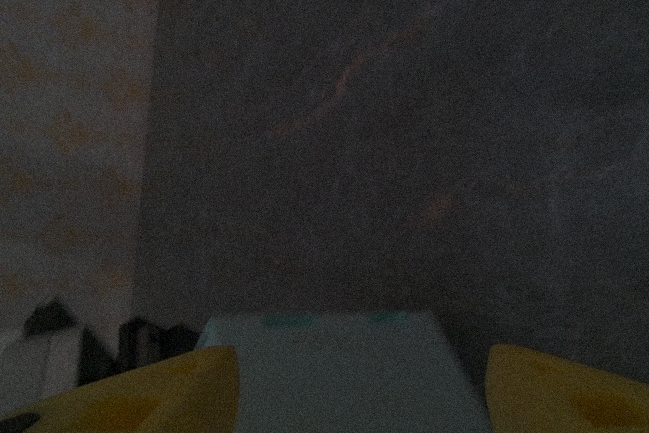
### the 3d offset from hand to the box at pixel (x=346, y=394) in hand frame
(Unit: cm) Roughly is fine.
0 centimeters to the left, 4 centimeters down and 3 centimeters forward

